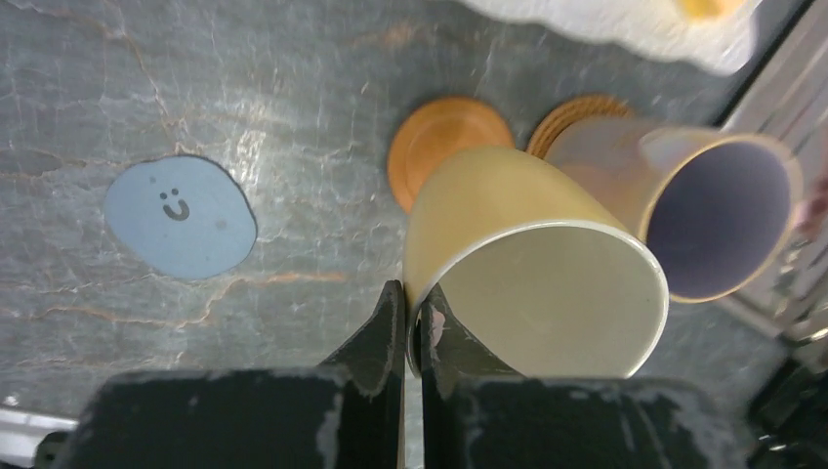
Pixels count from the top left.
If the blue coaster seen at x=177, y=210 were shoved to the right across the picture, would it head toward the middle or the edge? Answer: the middle
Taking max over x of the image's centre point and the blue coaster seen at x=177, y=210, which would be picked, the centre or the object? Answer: the centre
